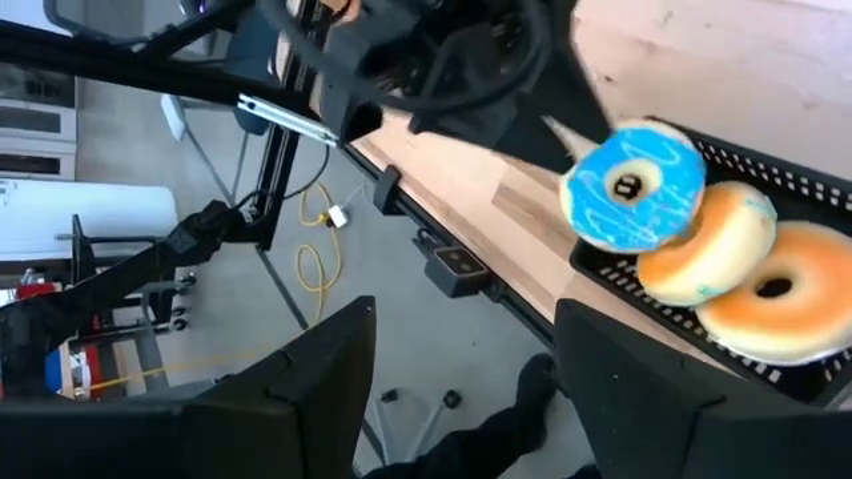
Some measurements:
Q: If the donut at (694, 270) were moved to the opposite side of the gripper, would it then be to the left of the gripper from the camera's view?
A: yes
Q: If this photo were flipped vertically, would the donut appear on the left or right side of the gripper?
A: right
